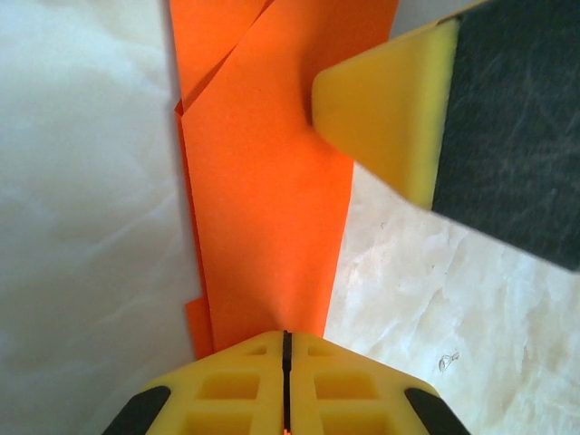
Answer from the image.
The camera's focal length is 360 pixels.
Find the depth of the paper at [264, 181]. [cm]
Roughly 8.9 cm.
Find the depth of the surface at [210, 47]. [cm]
Roughly 8.0 cm.
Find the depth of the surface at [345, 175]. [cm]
Roughly 10.5 cm.
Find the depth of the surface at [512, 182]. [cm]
Roughly 6.6 cm.
